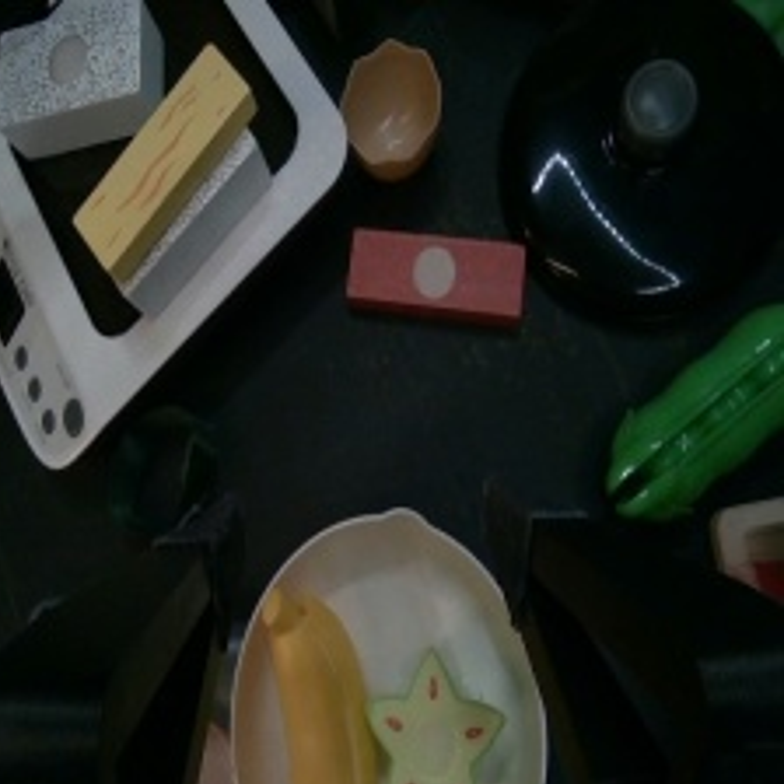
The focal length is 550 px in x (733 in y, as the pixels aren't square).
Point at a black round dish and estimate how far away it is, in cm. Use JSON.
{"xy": [642, 159], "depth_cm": 21.3}
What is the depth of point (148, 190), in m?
0.21
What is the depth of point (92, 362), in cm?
24.0
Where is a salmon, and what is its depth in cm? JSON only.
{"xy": [439, 271], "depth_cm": 23.8}
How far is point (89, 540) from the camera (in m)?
0.26
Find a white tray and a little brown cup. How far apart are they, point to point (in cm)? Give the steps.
White tray: at (29, 264), depth: about 25.5 cm
Little brown cup: at (400, 106), depth: about 24.6 cm
Offset in the image plane: about 17.9 cm
Depth offset = 25.5 - 24.6 = 0.9 cm
Distance = sqrt(offset in the image plane^2 + depth offset^2) = sqrt(17.9^2 + 0.9^2) = 17.9 cm
